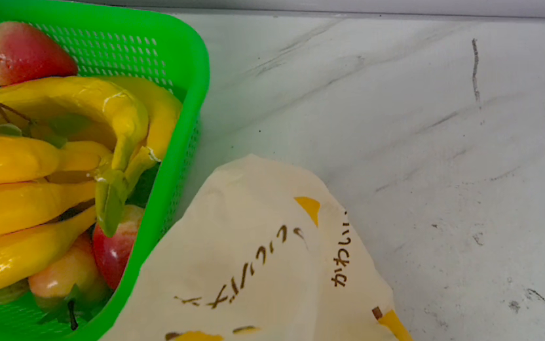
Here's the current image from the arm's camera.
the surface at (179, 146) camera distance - 34.4 cm
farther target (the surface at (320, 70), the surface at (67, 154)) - the surface at (320, 70)
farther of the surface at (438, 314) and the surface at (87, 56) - the surface at (87, 56)
